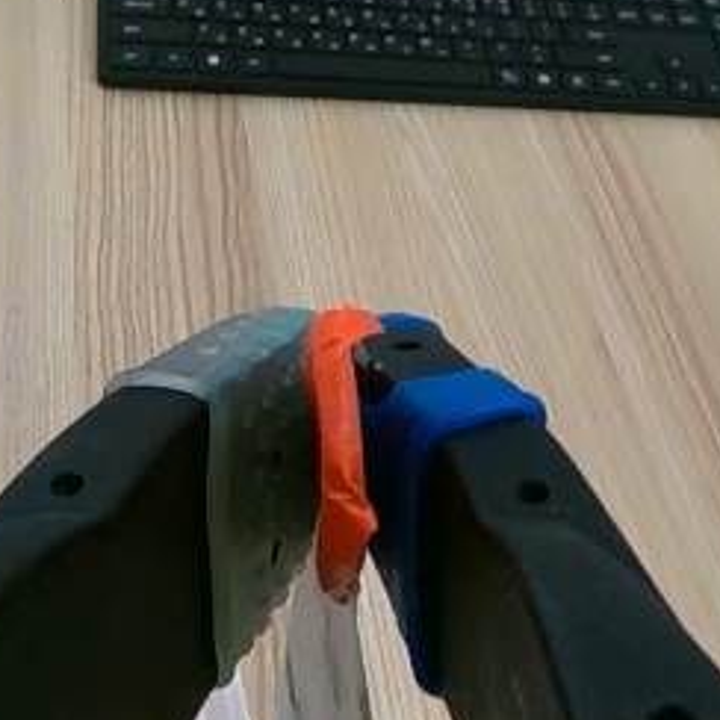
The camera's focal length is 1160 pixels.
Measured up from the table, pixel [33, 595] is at 292 mm.
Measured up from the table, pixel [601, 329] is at 0 mm.
